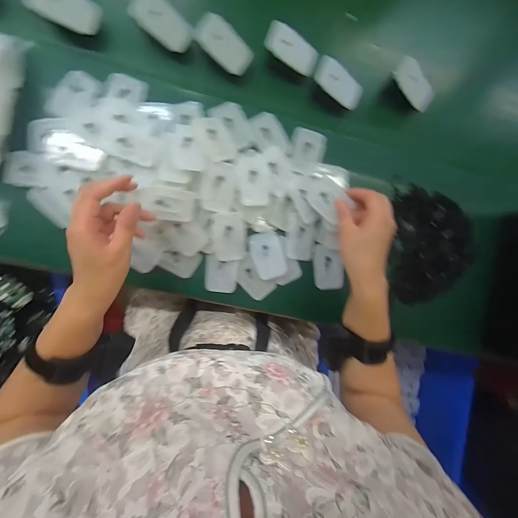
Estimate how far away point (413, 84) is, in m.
0.363
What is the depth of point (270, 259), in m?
0.379
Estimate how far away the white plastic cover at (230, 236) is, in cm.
36.8
